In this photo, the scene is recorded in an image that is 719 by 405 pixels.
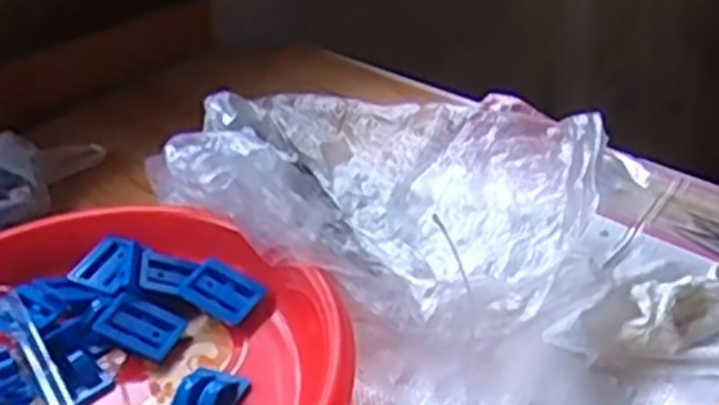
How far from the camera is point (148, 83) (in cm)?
83.3

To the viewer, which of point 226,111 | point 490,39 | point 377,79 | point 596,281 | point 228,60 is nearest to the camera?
point 596,281

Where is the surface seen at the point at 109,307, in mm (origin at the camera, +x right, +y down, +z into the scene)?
(-147, 62, 521)

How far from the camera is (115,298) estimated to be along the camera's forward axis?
52.6 centimetres

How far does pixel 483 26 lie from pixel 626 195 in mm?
884

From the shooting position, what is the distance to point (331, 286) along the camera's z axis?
0.50m

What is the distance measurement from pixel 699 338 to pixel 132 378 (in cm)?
31.8

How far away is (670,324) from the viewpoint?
45.9 centimetres

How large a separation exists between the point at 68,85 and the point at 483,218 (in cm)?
46.1

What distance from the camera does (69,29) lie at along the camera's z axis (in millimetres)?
788

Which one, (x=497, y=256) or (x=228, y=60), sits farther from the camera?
(x=228, y=60)

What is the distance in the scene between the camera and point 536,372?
470mm

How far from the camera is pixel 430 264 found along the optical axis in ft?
1.66

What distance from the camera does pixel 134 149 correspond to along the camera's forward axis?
726 mm

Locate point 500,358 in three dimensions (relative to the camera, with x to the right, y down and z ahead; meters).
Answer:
(0.078, 0.086, 0.480)

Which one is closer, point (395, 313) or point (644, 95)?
point (395, 313)

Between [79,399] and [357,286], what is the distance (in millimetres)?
164

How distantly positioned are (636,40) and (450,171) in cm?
100.6

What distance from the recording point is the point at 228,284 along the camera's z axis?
538 mm

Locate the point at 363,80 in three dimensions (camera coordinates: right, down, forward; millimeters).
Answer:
(4, -111, 791)

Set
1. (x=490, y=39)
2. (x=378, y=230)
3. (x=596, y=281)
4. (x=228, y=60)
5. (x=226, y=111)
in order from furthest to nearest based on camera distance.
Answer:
(x=490, y=39)
(x=228, y=60)
(x=226, y=111)
(x=378, y=230)
(x=596, y=281)

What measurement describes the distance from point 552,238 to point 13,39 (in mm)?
513

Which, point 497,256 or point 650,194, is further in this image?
point 650,194
